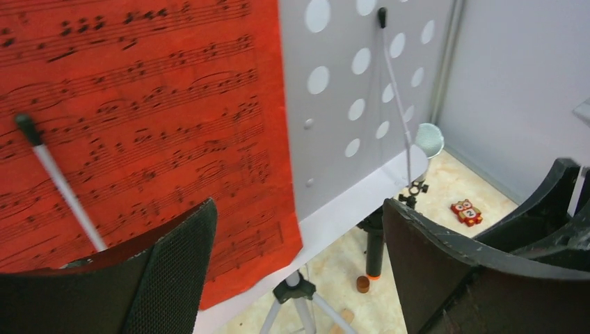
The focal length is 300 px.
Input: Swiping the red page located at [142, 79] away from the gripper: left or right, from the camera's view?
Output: left
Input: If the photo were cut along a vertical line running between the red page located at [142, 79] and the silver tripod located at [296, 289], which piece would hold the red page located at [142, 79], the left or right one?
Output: left
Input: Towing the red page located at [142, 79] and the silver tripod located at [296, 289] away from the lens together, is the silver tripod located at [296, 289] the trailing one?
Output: no
